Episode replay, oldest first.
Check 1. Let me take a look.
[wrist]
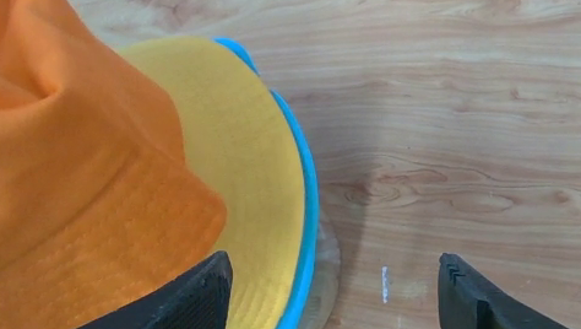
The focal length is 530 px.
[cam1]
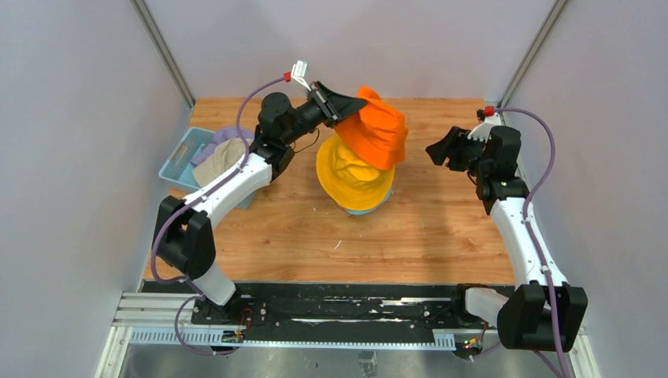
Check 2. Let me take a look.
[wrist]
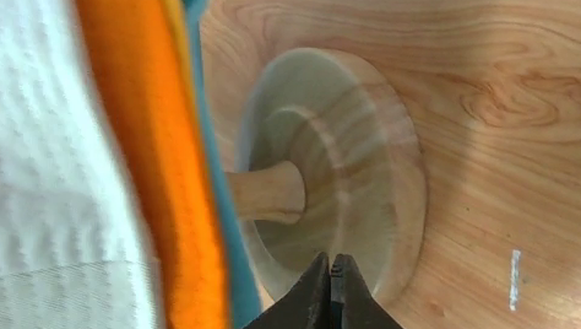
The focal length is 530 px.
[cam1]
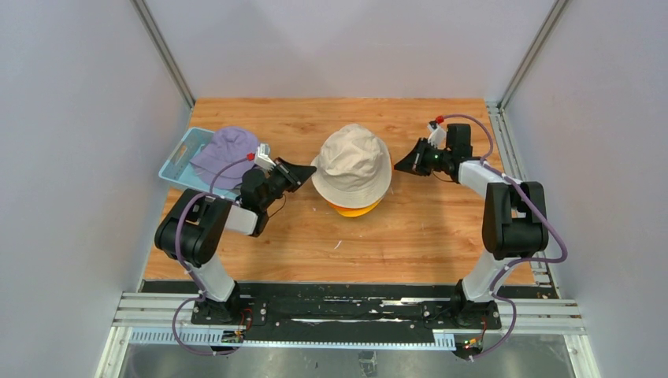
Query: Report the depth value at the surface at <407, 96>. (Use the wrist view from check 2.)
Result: approximately 250 millimeters
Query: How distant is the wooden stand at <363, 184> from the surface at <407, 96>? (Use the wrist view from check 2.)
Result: approximately 47 millimeters
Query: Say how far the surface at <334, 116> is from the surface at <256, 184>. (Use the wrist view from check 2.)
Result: approximately 52 millimeters
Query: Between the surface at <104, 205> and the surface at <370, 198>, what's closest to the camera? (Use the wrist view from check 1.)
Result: the surface at <104, 205>
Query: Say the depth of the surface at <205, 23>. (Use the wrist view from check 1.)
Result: approximately 573 millimeters
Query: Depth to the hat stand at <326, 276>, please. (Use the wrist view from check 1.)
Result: approximately 386 millimeters
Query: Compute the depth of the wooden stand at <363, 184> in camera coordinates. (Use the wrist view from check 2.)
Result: approximately 245 millimeters
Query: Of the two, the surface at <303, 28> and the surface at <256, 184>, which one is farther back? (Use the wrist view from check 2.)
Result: the surface at <303, 28>
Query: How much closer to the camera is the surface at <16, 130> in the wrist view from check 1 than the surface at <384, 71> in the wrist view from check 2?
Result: 53 millimeters
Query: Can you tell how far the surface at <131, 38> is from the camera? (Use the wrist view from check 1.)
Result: approximately 633 millimeters
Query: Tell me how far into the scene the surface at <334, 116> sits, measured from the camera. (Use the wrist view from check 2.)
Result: approximately 257 millimeters
